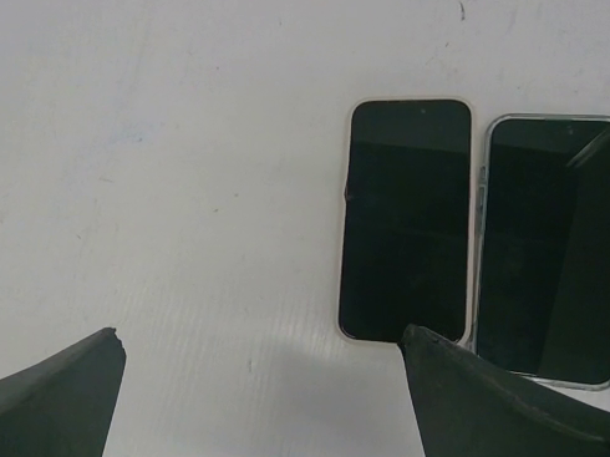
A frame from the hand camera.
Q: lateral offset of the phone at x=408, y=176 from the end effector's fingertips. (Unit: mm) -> Right: 85mm
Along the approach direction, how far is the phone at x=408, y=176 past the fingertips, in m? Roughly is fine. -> 0.15m
